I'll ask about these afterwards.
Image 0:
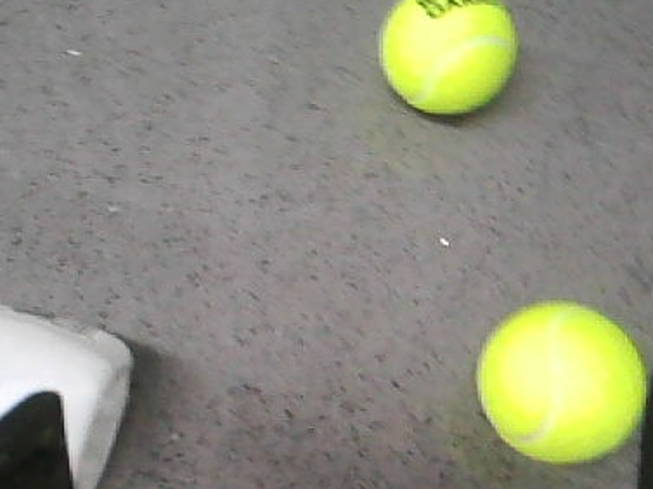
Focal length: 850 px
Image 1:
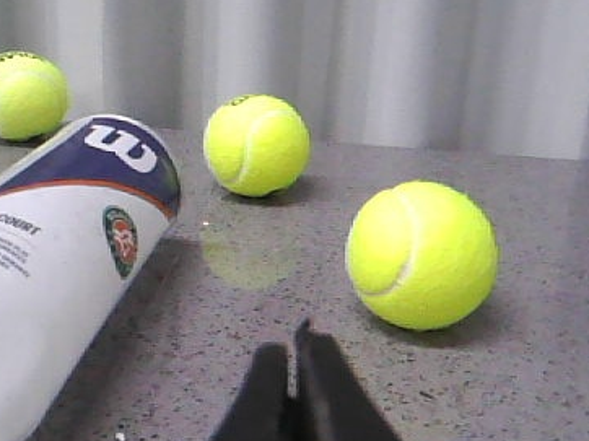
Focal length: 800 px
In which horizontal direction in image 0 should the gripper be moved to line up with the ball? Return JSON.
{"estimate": "right"}

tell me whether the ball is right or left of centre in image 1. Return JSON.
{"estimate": "right"}

